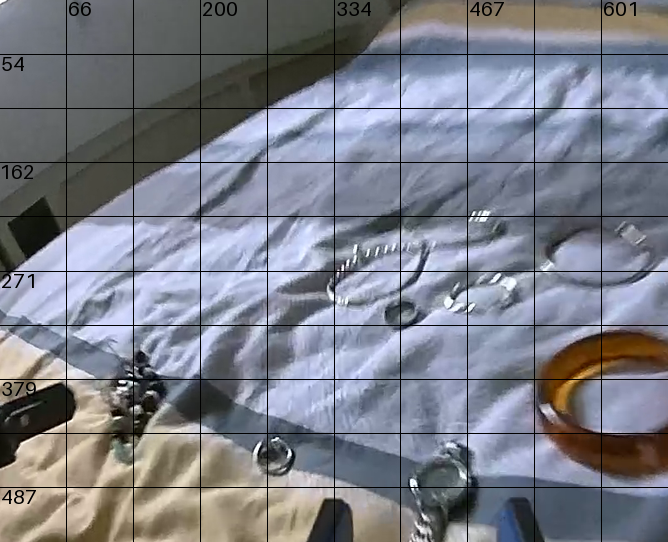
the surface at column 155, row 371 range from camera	325 millimeters
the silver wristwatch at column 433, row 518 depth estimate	175 millimeters
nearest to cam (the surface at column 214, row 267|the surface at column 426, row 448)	The surface at column 426, row 448
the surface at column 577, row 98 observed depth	566 millimeters
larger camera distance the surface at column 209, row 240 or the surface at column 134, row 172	The surface at column 134, row 172
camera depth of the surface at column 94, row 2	1207 millimeters
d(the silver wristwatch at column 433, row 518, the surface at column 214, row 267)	308 millimeters
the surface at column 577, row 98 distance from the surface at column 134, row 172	1235 millimeters
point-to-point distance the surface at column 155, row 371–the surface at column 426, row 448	200 millimeters
